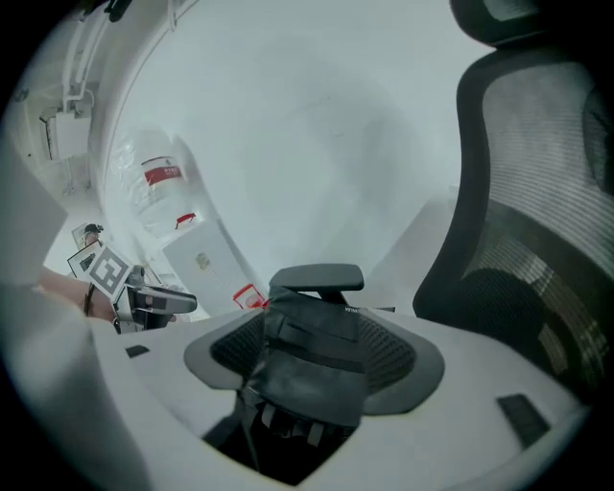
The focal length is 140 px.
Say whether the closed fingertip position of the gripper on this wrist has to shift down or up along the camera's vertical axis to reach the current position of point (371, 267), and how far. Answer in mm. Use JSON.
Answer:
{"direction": "down", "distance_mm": 46}

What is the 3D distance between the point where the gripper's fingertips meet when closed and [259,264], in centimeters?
62.8

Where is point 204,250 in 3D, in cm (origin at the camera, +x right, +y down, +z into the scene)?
(-43.5, 3.6, 53.6)

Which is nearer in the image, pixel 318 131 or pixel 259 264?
pixel 318 131

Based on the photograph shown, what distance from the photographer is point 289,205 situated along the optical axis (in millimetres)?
510

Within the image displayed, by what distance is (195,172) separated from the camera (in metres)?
0.53

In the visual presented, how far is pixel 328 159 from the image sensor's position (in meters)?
0.41

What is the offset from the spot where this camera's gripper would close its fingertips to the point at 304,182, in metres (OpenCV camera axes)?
(-0.004, -0.250, 0.351)

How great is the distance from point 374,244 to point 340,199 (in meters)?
0.20

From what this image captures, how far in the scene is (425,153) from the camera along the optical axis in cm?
32.0

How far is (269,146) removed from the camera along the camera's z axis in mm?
424

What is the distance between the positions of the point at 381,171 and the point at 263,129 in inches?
15.85

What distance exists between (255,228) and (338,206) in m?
0.35

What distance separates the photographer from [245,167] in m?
0.48

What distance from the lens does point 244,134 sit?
0.42m

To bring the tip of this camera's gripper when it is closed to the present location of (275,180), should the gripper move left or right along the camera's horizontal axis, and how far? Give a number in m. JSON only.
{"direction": "left", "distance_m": 0.105}

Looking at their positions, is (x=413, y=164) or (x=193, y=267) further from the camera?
(x=193, y=267)

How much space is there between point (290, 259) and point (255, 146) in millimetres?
463

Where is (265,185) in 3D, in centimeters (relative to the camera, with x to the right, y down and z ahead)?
(-15.5, -20.6, 49.4)

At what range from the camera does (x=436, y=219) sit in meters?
0.40

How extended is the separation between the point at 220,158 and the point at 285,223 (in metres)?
0.38

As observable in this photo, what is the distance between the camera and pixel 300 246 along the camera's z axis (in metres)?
0.58

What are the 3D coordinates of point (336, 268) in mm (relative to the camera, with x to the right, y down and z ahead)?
(75, 69, 377)

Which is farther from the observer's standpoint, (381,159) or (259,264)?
(259,264)

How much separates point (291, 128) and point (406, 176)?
385 mm
